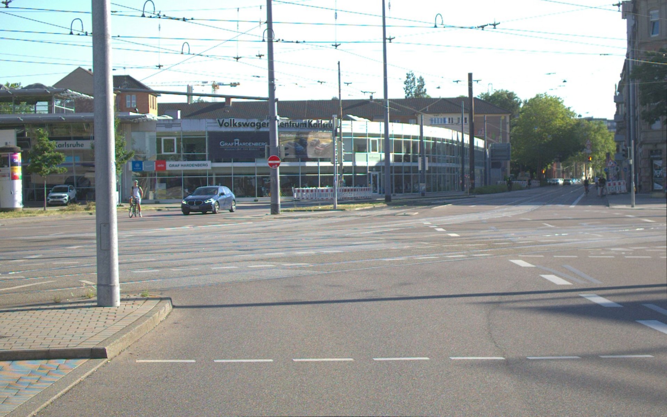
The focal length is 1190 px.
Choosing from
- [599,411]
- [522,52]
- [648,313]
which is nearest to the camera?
[599,411]

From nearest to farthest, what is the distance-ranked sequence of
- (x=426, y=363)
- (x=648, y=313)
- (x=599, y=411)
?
(x=599, y=411)
(x=426, y=363)
(x=648, y=313)

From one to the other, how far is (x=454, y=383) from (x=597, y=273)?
1098 cm

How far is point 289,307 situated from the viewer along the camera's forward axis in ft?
49.6

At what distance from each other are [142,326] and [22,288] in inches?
249

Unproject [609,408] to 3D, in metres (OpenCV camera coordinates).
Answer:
(1.97, 1.43, 8.42)

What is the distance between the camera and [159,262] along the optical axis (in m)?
22.9

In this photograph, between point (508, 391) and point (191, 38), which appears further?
point (191, 38)

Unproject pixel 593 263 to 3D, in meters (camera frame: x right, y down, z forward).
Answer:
(4.85, 1.10, 22.02)

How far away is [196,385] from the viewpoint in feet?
30.3

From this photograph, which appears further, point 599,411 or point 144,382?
point 144,382

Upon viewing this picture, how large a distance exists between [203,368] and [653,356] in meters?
4.21

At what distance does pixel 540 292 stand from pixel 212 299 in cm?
476

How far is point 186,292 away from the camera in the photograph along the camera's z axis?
55.4 ft

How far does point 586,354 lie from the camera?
11249mm

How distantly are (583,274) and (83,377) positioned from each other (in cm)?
1213

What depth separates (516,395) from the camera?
8.96 meters

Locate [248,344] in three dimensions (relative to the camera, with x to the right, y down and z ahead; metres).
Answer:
(-0.80, 1.35, 11.55)

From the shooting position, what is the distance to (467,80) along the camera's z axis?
49.0 m

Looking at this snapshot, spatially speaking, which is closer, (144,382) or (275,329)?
(144,382)

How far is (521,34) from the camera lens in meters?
32.3

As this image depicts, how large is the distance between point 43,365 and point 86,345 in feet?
2.12

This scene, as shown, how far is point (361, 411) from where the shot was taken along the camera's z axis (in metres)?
8.22
